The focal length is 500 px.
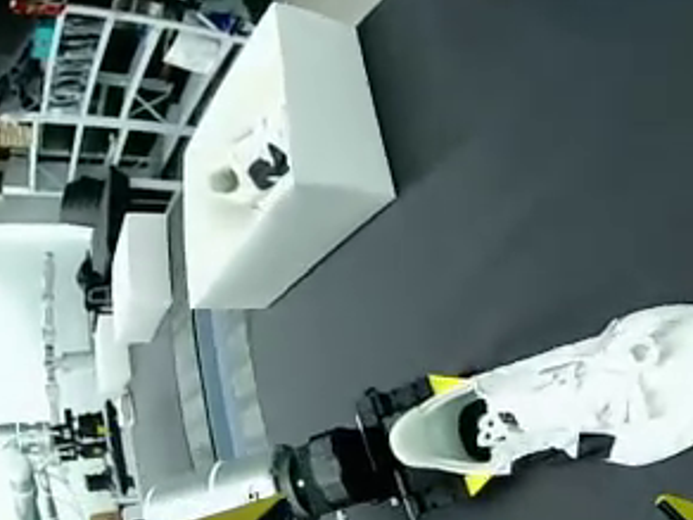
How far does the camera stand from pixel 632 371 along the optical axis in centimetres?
26.2

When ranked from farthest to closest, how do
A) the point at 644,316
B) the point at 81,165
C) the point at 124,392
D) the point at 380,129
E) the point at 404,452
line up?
the point at 81,165, the point at 124,392, the point at 380,129, the point at 404,452, the point at 644,316

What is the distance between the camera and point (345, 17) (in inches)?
90.40

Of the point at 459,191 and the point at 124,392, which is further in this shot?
the point at 124,392

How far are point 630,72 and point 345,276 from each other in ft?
1.42

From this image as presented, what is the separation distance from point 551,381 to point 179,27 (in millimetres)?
3428

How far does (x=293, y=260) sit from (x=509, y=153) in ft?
1.13

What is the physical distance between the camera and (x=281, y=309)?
32.37 inches

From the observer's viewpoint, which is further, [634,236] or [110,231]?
[110,231]

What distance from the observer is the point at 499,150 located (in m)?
0.46

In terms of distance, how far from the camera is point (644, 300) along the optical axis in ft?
1.09

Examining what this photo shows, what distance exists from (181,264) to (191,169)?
0.60 m

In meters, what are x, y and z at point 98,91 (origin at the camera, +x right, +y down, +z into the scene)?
(-2.185, -1.450, 3.728)

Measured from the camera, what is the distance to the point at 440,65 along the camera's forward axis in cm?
54.6

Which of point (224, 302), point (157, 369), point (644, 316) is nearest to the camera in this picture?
point (644, 316)

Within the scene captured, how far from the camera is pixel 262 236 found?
602 mm

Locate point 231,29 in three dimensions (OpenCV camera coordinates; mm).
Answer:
(-879, -1596, 3181)

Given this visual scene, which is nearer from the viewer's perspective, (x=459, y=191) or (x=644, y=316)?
(x=644, y=316)

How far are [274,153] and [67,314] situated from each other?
4020 millimetres

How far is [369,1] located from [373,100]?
5.918 feet

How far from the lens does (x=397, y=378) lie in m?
0.57

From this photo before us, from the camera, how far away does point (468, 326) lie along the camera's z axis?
48.2 centimetres

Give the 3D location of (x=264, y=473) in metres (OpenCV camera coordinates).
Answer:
(-0.086, 0.198, 0.442)
